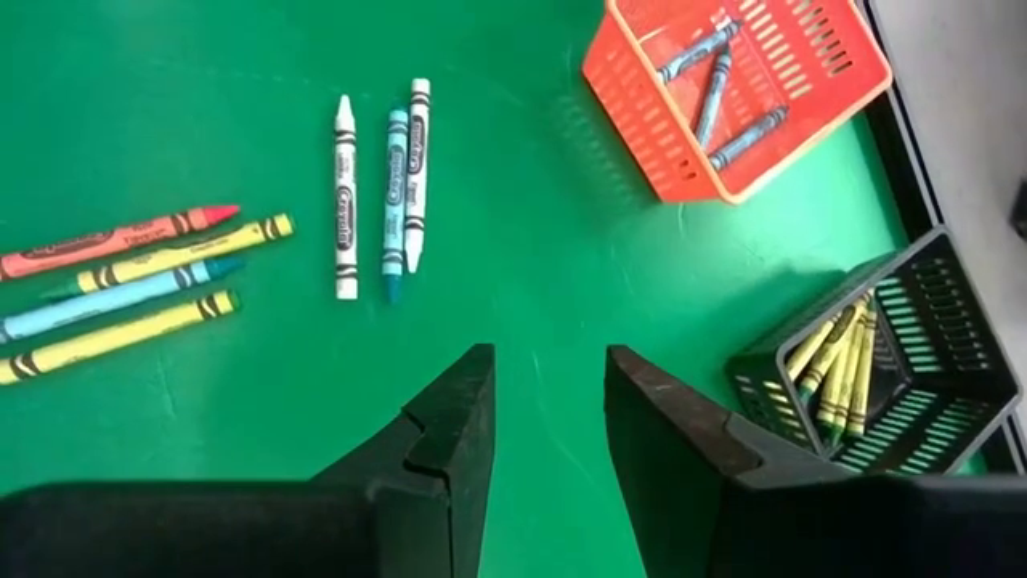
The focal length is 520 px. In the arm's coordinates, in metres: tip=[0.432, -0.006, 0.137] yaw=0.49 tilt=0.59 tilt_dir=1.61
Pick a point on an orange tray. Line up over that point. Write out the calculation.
Orange tray: pixel (738, 87)
Where the gripper would land: (451, 375)
Error right in the picture ≈ 0.177 m
Error up in the picture ≈ 0.177 m
Picture right, in the arm's axes = (cos(yaw), sin(yaw)) = (cos(0.49), sin(0.49)) = (0.882, 0.471)
Picture up, in the arm's axes = (-sin(yaw), cos(yaw)) = (-0.471, 0.882)
Move = error right × picture right + error up × picture up = 0.177 × (0.882, 0.471) + 0.177 × (-0.471, 0.882) = (0.073, 0.239) m
New position = tip + move = (0.432, -0.006) + (0.073, 0.239) = (0.505, 0.233) m
Length of the move = √(0.073² + 0.239²) = 0.250 m
Lined up before the move (within 0.02 m)? 0.250 ≥ 0.02, so no
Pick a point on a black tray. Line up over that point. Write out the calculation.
Black tray: pixel (921, 363)
Where the gripper would land: (451, 375)
Error right in the picture ≈ 0.304 m
Error up in the picture ≈ 0.008 m
Picture right, in the arm's axes = (cos(yaw), sin(yaw)) = (cos(0.49), sin(0.49)) = (0.882, 0.471)
Picture up, in the arm's axes = (-sin(yaw), cos(yaw)) = (-0.471, 0.882)
Move = error right × picture right + error up × picture up = 0.304 × (0.882, 0.471) + 0.008 × (-0.471, 0.882) = (0.264, 0.150) m
New position = tip + move = (0.432, -0.006) + (0.264, 0.150) = (0.696, 0.144) m
Length of the move = √(0.264² + 0.150²) = 0.304 m
Lined up before the move (within 0.02 m)? 0.304 ≥ 0.02, so no
